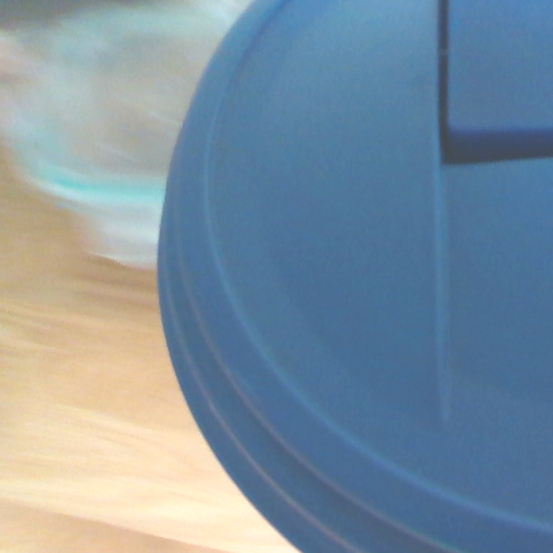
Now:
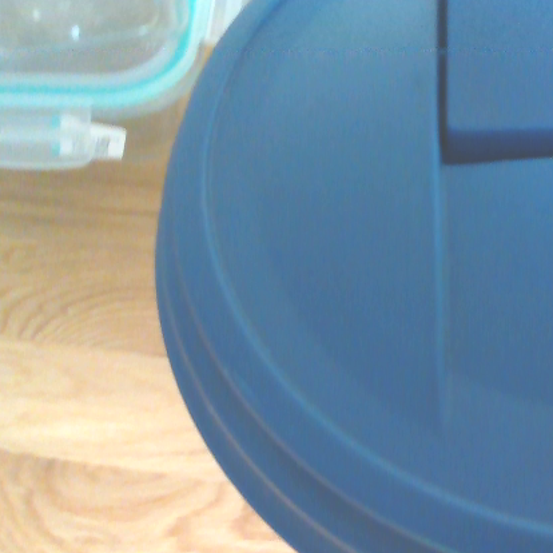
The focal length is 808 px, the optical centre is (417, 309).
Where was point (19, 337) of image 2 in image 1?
[129, 418]
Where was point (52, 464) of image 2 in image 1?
[159, 542]
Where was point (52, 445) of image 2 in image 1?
[159, 524]
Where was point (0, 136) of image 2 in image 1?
[121, 234]
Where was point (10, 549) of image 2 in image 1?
out of view
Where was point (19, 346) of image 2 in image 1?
[129, 427]
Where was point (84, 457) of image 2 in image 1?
[188, 537]
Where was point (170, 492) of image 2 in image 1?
out of view
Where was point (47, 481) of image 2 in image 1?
out of view
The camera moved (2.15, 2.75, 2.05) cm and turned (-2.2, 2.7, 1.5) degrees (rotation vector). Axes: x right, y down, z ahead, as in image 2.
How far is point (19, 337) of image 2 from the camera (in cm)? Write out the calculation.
Match in image 1: (129, 418)
Lens distortion: small
With the camera's turn undone = (129, 418) rotated by (2.2, -2.7, -1.5) degrees = (89, 396)
Shift in x = 89 − 19 = 70 px
Pixels from centre = 89 − 417 = -328 px
Depth = (focal length × move right − pixels from centre × move ahead) ÷ shift = (808 × 2.15 − (-328) × 2.05) ÷ 70 = (1737.2 − (-672.4)) ÷ 70 = 2409.6 ÷ 70 = 34.4 cm
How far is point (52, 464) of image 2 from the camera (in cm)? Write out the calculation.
Match in image 1: (159, 542)
Lens distortion: small
With the camera's turn undone = (159, 542) rotated by (2.2, -2.7, -1.5) degrees = (125, 519)
Shift in x = 125 − 52 = 73 px
Pixels from centre = 125 − 417 = -292 px
Depth = (focal length × move right − pixels from centre × move ahead) ÷ shift = (808 × 2.15 − (-292) × 2.05) ÷ 73 = (1737.2 − (-598.6)) ÷ 73 = 2335.8 ÷ 73 = 32.0 cm
